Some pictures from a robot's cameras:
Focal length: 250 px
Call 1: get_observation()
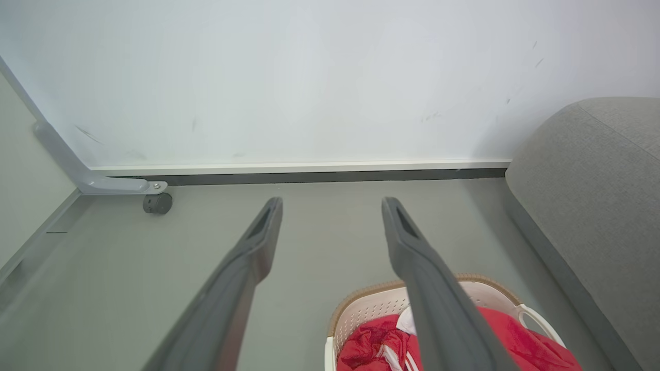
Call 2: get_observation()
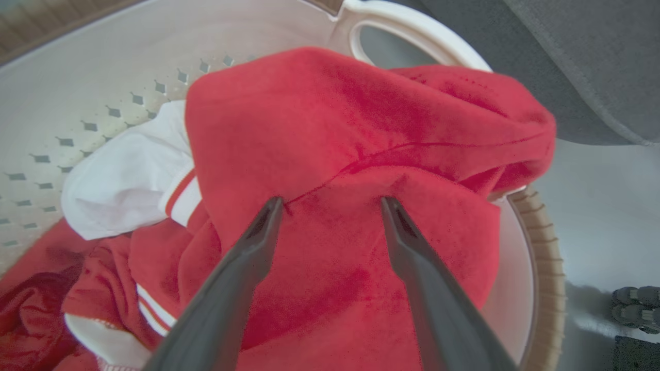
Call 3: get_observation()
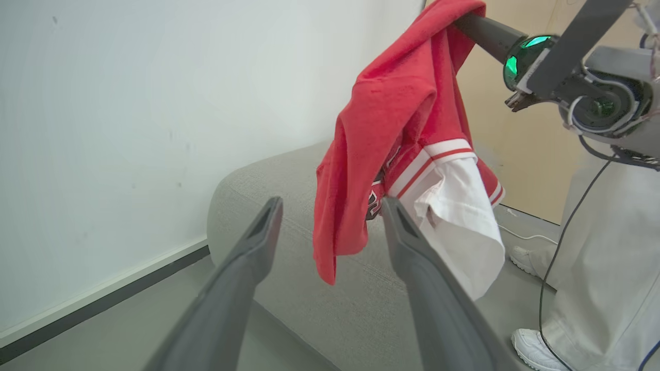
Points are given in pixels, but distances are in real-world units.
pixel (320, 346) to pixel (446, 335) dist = 18 inches.
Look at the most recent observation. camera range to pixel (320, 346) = 18 inches.
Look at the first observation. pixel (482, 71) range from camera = 21 inches.
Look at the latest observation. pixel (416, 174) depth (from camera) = 8 inches.
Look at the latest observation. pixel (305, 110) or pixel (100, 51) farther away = Pixel (305, 110).
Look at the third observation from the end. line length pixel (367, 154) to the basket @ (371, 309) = 15 inches.
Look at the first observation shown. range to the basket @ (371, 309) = 15 inches.
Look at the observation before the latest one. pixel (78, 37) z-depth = 3 inches.
